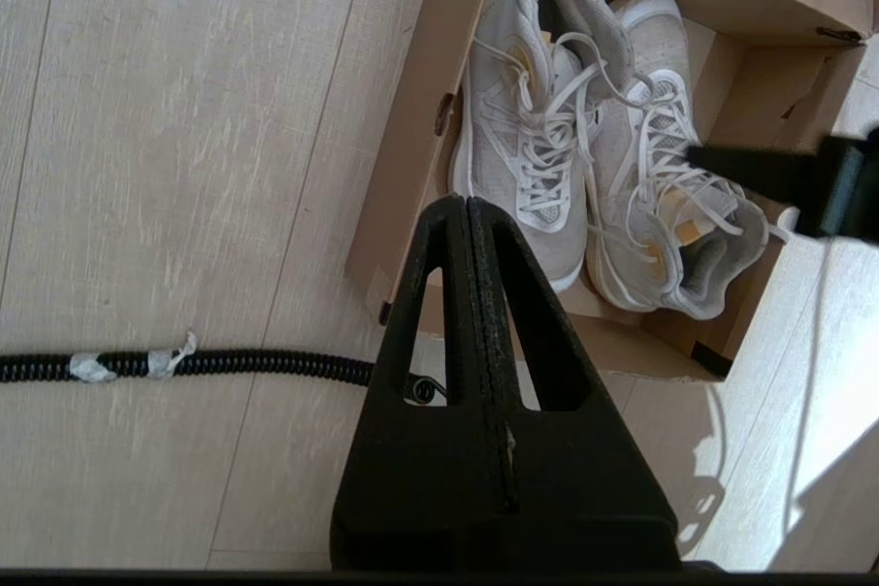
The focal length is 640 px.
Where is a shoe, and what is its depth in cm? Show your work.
Pixel: (678, 235)
Opposite edges: (677, 8), (677, 309)
Apparent size = 309 - 8 = 301 px
Physical size: about 25.0 cm
Distance from the camera = focal length * physical size / apparent size = 640 * 25.0 / 301 = 53.2 cm
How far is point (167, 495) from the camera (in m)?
0.567
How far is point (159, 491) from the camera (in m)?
0.564
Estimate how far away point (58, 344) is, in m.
0.505
